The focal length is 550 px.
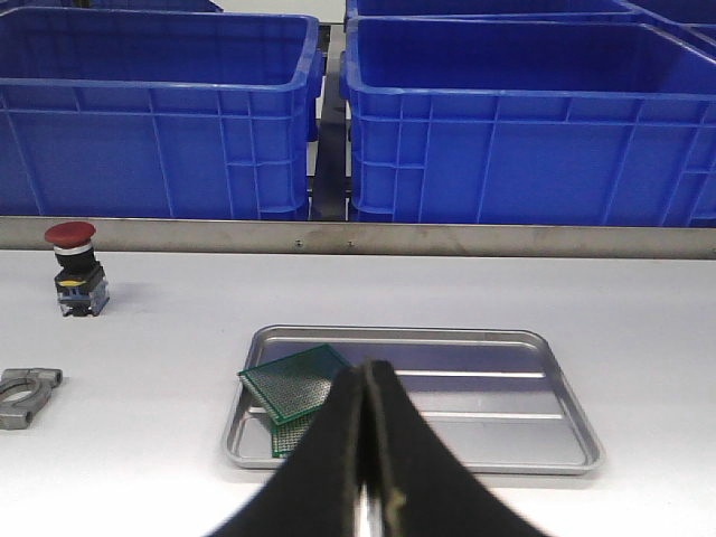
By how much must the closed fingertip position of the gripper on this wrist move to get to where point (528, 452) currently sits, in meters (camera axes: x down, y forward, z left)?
(0.091, 0.231, -0.106)

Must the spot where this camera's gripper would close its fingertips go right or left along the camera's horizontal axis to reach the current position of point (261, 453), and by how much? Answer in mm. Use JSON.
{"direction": "left", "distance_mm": 61}

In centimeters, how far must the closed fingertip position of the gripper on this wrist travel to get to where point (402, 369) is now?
30.9

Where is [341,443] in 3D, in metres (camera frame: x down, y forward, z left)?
(0.028, 0.082, 0.002)

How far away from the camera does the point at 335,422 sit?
0.089m

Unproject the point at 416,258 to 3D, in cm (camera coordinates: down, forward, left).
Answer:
(0.3, 59.5, -6.7)

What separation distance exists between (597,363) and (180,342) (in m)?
0.334

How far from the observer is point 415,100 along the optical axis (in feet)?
1.714

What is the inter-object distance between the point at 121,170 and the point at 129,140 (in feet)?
0.120

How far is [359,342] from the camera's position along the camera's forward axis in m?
0.450

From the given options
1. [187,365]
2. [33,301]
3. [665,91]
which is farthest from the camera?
[665,91]

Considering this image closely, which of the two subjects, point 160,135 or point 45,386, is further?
point 160,135

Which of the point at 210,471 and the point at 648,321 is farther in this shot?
the point at 648,321

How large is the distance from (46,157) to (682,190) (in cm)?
65.2

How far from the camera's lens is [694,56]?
66.0 cm

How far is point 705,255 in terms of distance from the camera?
61.0cm

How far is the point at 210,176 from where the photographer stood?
571 millimetres

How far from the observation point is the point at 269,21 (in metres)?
0.773

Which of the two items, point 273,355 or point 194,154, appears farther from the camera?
point 194,154

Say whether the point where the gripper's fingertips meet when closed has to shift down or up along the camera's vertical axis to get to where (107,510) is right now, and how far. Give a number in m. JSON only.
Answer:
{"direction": "down", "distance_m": 0.109}

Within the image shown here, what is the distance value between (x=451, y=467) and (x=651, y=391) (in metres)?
0.396

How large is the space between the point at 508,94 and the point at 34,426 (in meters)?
0.466

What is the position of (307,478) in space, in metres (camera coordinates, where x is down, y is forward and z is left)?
(0.030, 0.074, 0.006)

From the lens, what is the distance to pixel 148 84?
0.516 metres

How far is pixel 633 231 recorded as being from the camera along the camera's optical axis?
1.960ft

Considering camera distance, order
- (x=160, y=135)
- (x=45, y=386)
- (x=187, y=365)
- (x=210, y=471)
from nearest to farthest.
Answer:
(x=210, y=471)
(x=45, y=386)
(x=187, y=365)
(x=160, y=135)

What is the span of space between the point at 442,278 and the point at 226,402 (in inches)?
10.16
